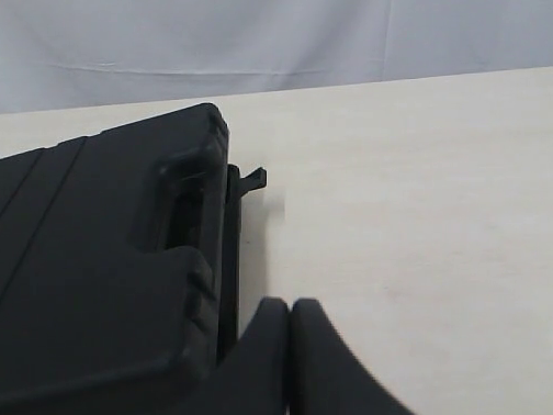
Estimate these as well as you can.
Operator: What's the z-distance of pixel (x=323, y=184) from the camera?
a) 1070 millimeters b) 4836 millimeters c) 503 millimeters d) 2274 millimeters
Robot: c) 503 millimeters
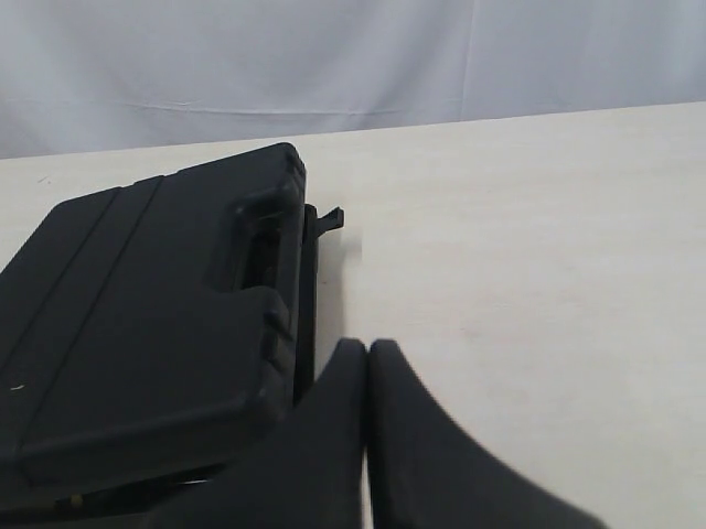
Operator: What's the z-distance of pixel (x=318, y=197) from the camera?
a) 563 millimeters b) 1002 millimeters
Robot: a) 563 millimeters
